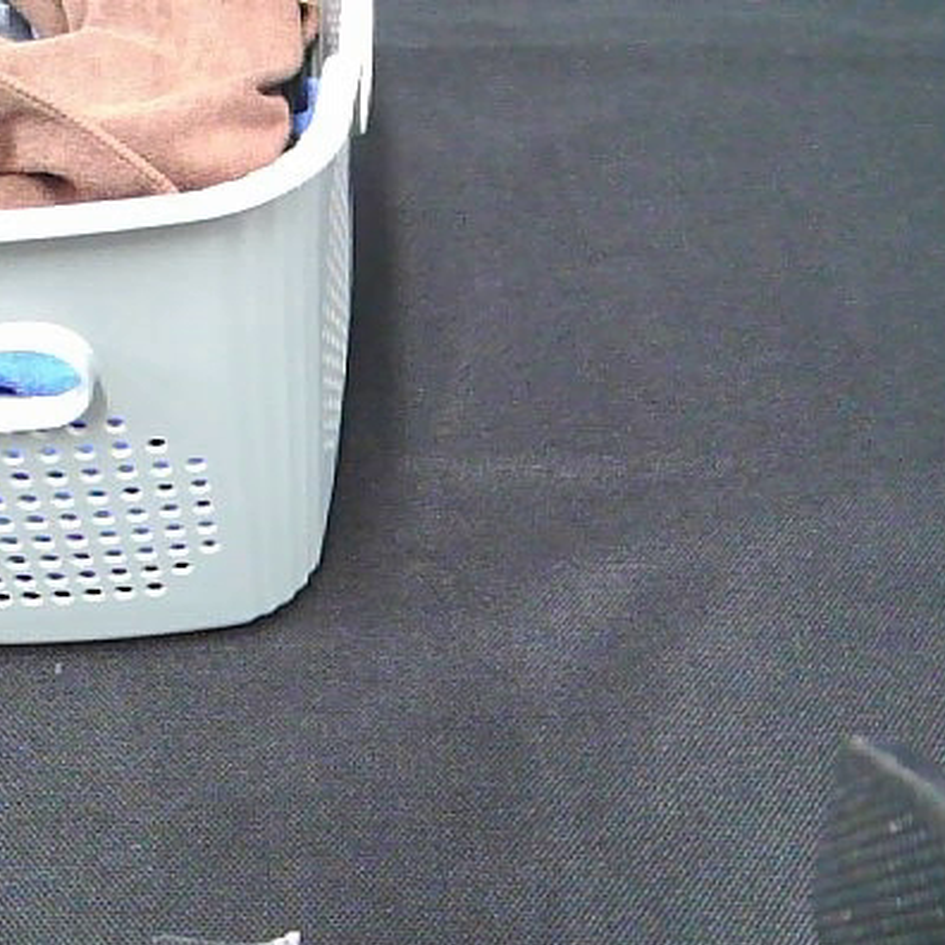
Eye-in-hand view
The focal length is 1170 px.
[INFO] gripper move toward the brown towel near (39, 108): 4 inches left; 2 inches up; 14 inches forward
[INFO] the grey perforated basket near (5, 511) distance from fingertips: 10 inches
